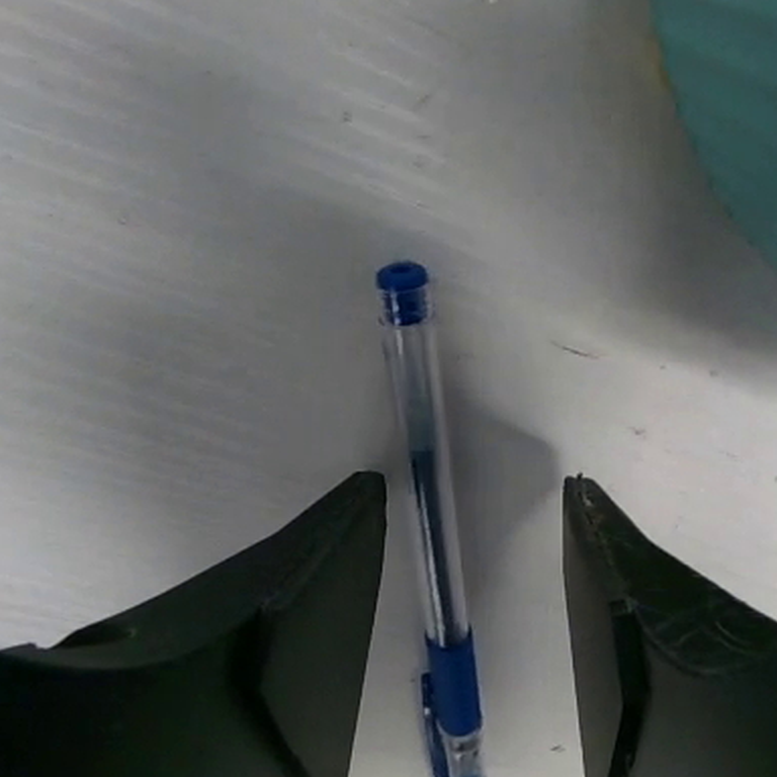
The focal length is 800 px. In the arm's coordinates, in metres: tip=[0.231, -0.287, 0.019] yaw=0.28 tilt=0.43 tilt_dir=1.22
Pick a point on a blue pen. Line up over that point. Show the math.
Blue pen: pixel (448, 686)
Where the gripper would land: (461, 468)
Gap right in the image ≈ -0.007 m
Gap up in the image ≈ -0.055 m
Image right, in the arm's axes = (cos(yaw), sin(yaw)) = (cos(0.28), sin(0.28)) = (0.961, 0.276)
Image up, in the arm's axes = (-sin(yaw), cos(yaw)) = (-0.276, 0.961)
Move = gap right × image right + gap up × image up = -0.007 × (0.961, 0.276) + (-0.055) × (-0.276, 0.961) = (0.008, -0.055) m
Goal = tip + move = (0.231, -0.287) + (0.008, -0.055) = (0.239, -0.342) m
Length of the move = √(0.008² + (-0.055)²) = 0.056 m
Lined up to begin with (within 0.02 m)? 0.056 ≥ 0.02, so no
